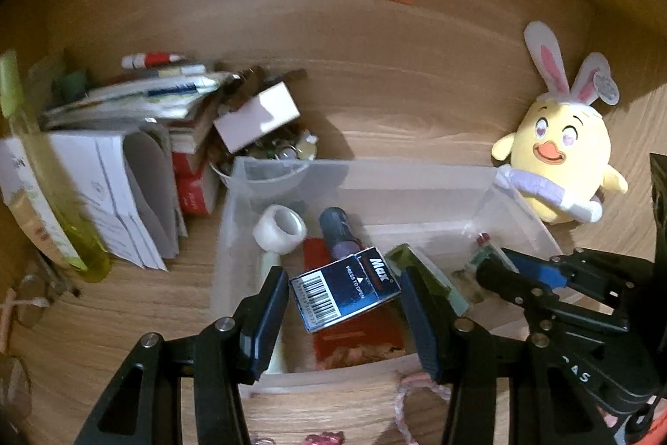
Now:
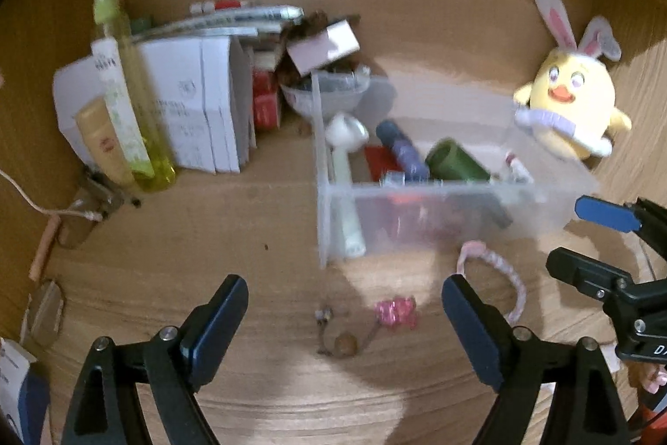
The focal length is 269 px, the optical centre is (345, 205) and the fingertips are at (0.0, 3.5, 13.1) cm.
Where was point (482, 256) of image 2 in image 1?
[427, 387]
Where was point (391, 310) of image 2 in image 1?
[318, 444]
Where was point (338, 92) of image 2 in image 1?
[272, 176]
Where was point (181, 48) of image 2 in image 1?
[82, 145]
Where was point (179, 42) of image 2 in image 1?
[80, 137]
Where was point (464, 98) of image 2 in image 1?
[430, 171]
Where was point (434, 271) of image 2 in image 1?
[369, 404]
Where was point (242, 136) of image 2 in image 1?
[165, 231]
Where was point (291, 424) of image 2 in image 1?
out of view
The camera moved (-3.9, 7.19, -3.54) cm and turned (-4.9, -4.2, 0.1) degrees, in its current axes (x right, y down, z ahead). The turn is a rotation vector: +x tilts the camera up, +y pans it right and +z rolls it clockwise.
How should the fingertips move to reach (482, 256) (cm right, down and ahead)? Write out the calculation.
Same point in image 1: (427, 387)
Lens distortion: too large to triangulate
Depth by eye ~ 18.9 cm
Right of the camera ~ 10.8 cm
Down from the camera ~ 4.0 cm
Offset = (right, down, depth) - fingertips = (10.8, 4.0, 18.9) - (0.0, 3.5, 13.1) = (10.8, 0.5, 5.8) cm
Would the fingertips close on that exact spot? no
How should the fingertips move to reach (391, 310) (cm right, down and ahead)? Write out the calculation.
Same point in image 1: (318, 444)
Lens distortion: too large to triangulate
Depth by eye ~ 16.5 cm
Right of the camera ~ 3.0 cm
Down from the camera ~ 6.9 cm
Offset = (right, down, depth) - fingertips = (3.0, 6.9, 16.5) - (0.0, 3.5, 13.1) = (3.0, 3.4, 3.4) cm
Would the fingertips close on that exact spot? no
